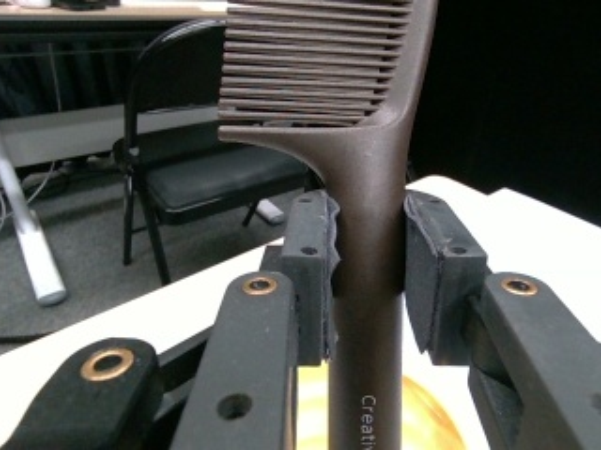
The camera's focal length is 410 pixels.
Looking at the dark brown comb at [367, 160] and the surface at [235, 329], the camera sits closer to the surface at [235, 329].
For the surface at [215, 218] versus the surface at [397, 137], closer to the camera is the surface at [397, 137].
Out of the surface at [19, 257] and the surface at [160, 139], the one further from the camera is the surface at [19, 257].
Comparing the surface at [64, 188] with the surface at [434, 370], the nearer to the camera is the surface at [434, 370].
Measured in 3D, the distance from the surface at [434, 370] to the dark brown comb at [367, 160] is 0.216 metres.
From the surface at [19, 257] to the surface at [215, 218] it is 0.610 metres.
